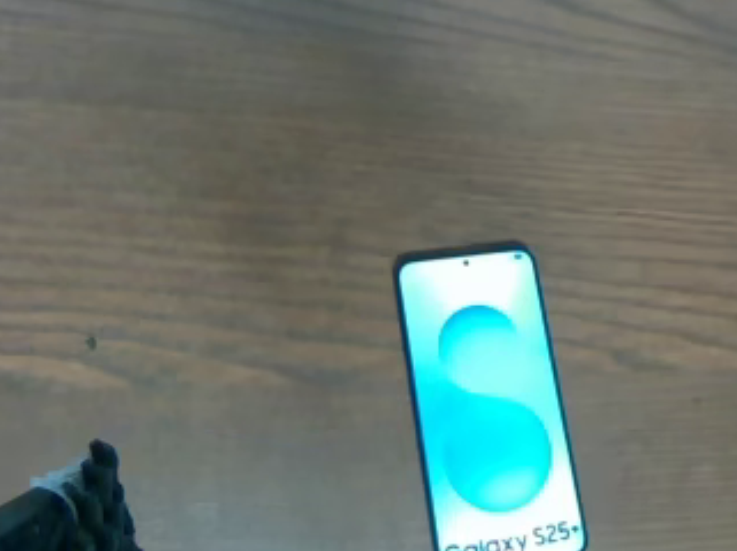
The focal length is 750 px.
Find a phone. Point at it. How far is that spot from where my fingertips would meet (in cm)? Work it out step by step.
Where the fingertips would meet: pixel (469, 519), depth ≈ 9.5 cm
Phone: pixel (499, 471), depth ≈ 36.2 cm
Forward = object depth − fingertip depth = 36.2 − 9.5 = 26.7 cm
Right of the fingertips ≈ 1.2 cm
Down from the fingertips ≈ 7.1 cm
Straight-line distance = √(forward² + right² + down²) = √(26.7² + 1.2² + 7.1²) = 27.7 cm
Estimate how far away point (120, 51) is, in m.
0.385
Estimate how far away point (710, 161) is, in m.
0.451
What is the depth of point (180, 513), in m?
0.332
